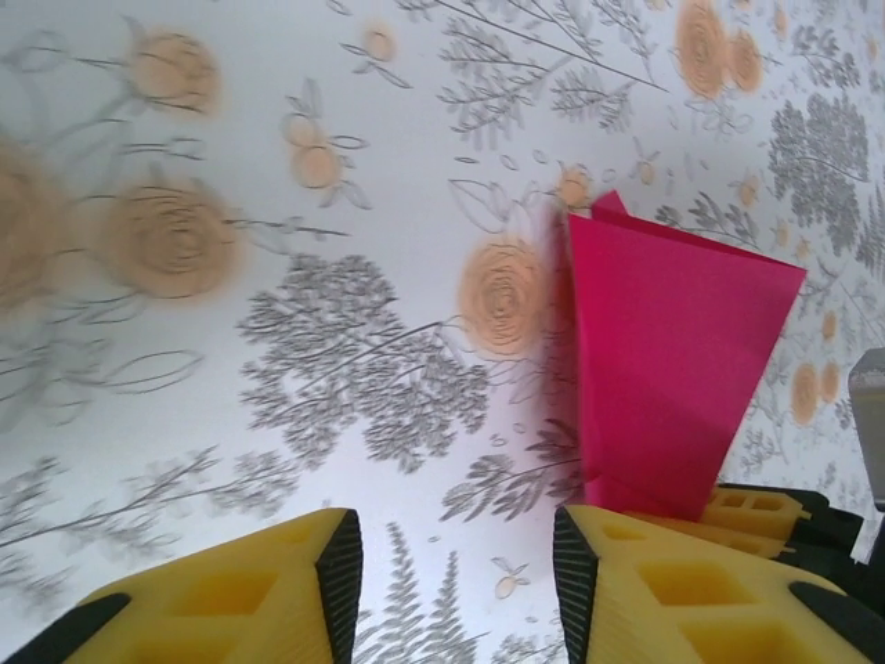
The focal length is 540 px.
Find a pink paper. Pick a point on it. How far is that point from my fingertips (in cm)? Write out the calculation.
Where the fingertips would meet: pixel (457, 530), depth ≈ 9.4 cm
Pink paper: pixel (683, 311), depth ≈ 19.2 cm
Forward = object depth − fingertip depth = 19.2 − 9.4 = 9.8 cm
Right of the fingertips ≈ 8.3 cm
Down from the fingertips ≈ -4.2 cm
Total distance = √(forward² + right² + down²) = √(9.8² + 8.3² + (-4.2)²) = 13.5 cm
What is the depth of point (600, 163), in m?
0.216
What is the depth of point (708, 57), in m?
0.259
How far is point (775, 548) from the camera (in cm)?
16.9
